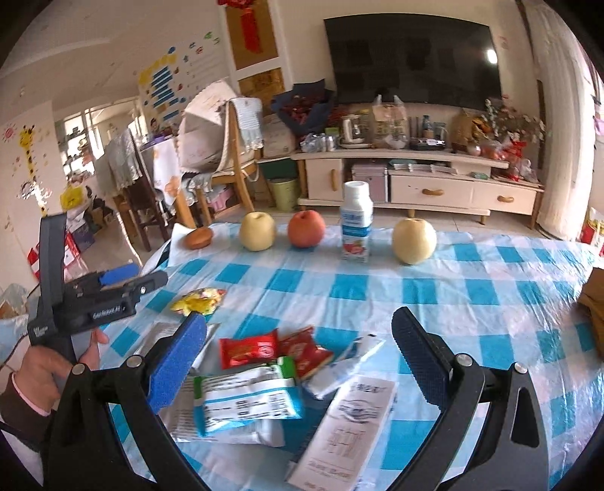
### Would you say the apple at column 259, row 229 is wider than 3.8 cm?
yes

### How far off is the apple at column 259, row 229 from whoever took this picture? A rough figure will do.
46 cm

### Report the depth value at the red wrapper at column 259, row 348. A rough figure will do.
26 cm

